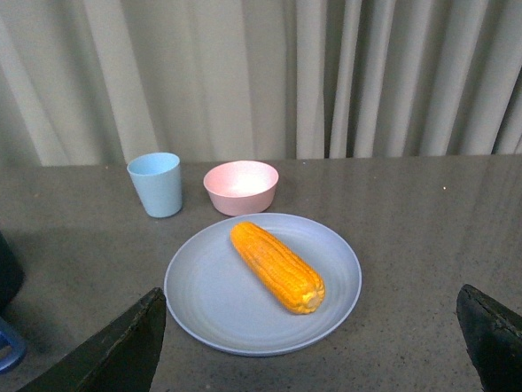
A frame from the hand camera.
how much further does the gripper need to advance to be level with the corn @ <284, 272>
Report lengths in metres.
approx. 0.223 m
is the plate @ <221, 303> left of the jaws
yes
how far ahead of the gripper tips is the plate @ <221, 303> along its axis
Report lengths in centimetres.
approx. 21.9 cm
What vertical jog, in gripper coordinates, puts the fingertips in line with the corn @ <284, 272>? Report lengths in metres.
down: 0.173 m
